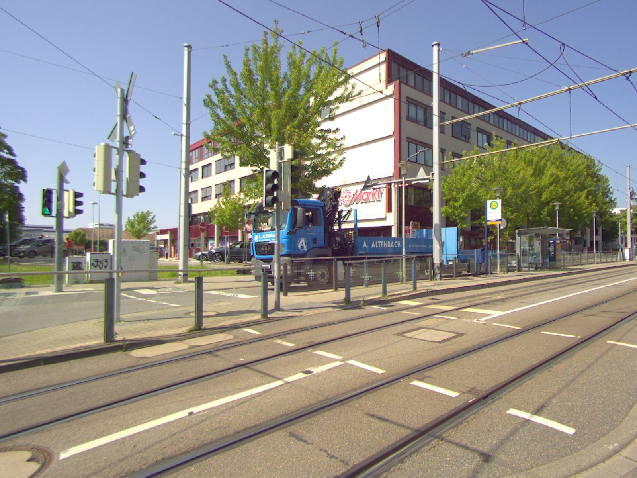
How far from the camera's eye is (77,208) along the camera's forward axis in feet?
43.2

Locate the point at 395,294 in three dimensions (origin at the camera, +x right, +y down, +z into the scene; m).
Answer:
(2.19, 1.49, 10.95)

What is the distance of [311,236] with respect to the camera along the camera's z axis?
13.4 m

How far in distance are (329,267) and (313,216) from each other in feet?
6.00

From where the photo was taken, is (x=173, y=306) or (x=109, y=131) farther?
(x=173, y=306)

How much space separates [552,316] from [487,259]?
12563 millimetres

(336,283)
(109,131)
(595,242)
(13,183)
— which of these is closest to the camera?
(109,131)

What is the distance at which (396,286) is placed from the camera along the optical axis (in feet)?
38.9

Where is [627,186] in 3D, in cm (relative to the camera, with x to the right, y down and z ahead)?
(3339, -547, 4110)

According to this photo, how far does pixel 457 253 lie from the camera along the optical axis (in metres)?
20.2

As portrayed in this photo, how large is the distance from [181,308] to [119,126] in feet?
12.3

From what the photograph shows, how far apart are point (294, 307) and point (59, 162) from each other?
9.60 meters

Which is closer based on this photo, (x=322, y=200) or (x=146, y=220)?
(x=322, y=200)

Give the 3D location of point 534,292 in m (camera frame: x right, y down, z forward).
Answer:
(6.65, 1.58, 11.77)

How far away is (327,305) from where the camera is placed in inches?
364

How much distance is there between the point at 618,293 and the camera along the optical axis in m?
11.3

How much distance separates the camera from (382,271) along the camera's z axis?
36.5ft

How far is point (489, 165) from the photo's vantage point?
30305 mm

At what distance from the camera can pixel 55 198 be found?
42.1 ft

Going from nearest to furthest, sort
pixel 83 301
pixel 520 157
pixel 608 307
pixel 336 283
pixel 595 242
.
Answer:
pixel 608 307 < pixel 83 301 < pixel 336 283 < pixel 520 157 < pixel 595 242

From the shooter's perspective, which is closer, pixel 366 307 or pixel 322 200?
pixel 366 307

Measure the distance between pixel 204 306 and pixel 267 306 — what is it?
146 cm

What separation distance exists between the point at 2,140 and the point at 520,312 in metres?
48.4
